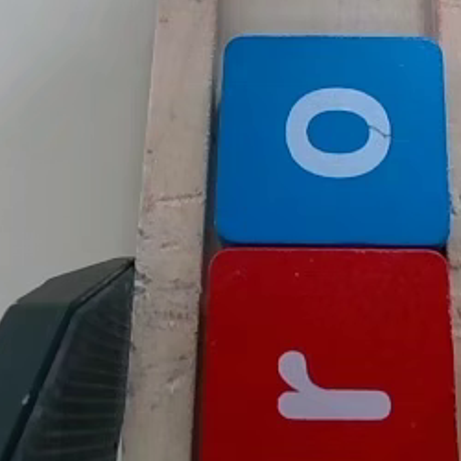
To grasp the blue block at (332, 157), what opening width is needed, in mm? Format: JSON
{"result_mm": 32}
